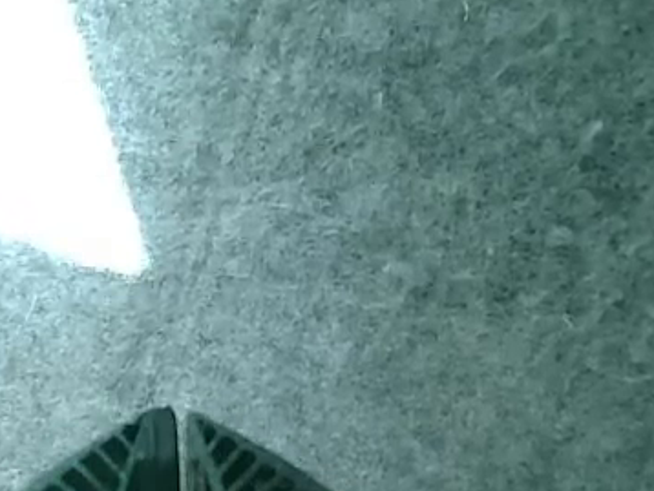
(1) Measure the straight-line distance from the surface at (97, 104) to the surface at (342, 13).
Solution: I get 7 centimetres.
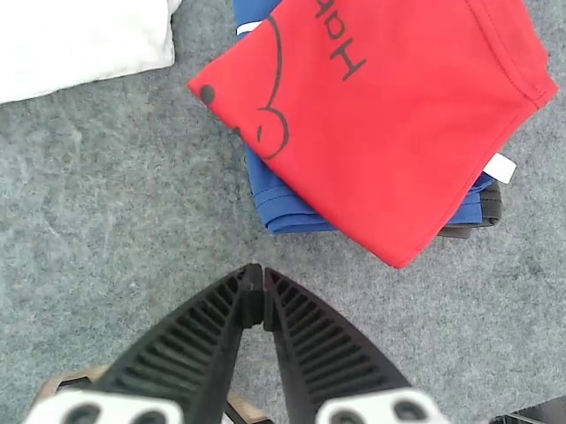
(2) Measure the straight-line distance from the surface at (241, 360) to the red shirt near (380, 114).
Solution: I get 17 centimetres.
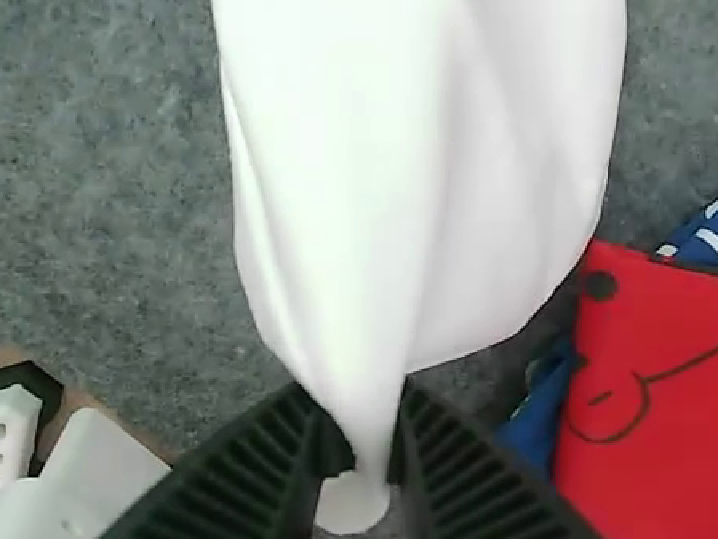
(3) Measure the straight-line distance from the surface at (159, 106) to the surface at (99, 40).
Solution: I get 2 centimetres.
